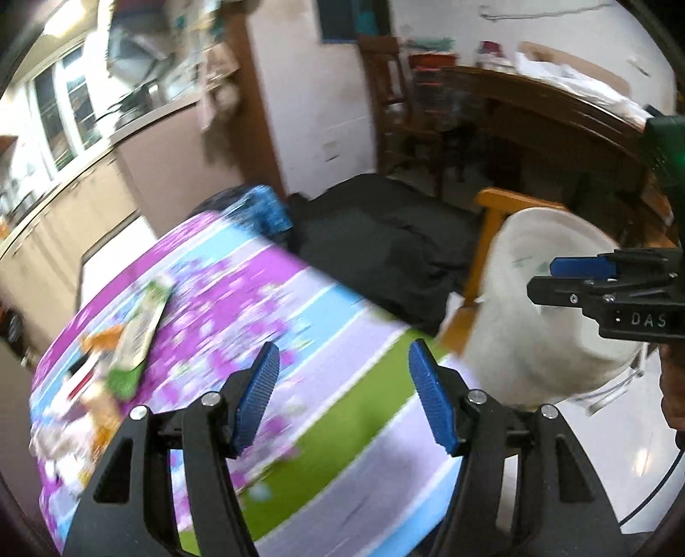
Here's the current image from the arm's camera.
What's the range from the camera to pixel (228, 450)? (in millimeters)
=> 60 millimeters
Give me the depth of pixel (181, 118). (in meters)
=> 0.800 meters
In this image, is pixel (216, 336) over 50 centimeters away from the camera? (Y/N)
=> N
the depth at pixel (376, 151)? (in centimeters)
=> 145.5 centimeters
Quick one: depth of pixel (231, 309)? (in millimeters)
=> 280 millimeters
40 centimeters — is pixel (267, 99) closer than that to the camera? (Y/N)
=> N
